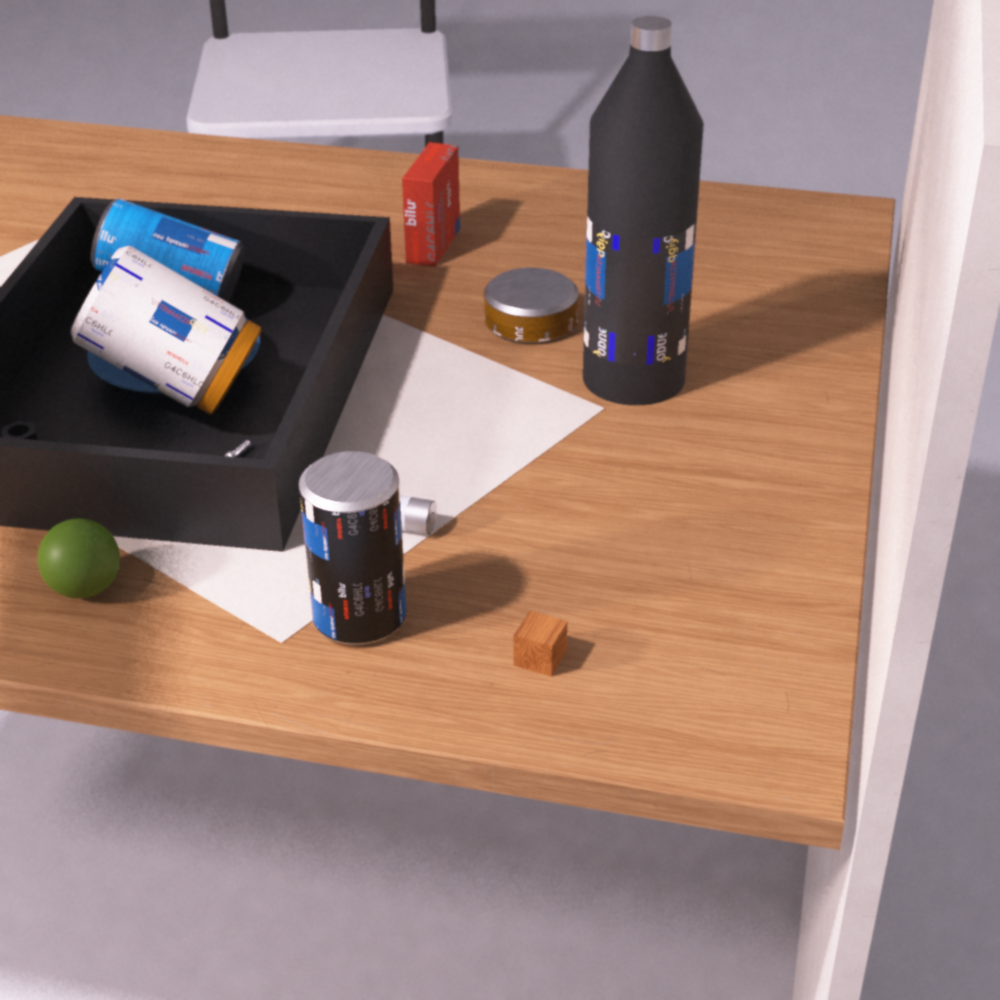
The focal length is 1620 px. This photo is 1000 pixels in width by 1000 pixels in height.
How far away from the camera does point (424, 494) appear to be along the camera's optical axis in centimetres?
125.8

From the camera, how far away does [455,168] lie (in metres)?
1.569

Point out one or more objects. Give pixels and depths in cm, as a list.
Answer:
- box [431, 204]: 151.7 cm
- can [170, 246]: 142.2 cm

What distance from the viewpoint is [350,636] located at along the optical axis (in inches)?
43.61

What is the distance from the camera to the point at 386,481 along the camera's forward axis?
1064 millimetres

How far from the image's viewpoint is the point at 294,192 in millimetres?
1689

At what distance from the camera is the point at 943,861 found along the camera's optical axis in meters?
1.989

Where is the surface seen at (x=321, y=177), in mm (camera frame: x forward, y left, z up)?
(1718, 189, 341)

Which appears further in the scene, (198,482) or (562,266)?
(562,266)

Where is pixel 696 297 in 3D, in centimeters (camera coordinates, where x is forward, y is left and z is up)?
(150.6, -18.2, 18.8)

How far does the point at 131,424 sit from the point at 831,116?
2822mm

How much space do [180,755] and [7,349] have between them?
0.898 m

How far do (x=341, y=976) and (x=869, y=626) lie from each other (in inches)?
36.74

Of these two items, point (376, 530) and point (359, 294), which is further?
point (359, 294)

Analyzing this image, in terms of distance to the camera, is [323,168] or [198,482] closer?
[198,482]

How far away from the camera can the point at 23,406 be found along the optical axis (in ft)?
4.451

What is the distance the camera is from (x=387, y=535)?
1.070m

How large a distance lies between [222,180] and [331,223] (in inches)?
11.37
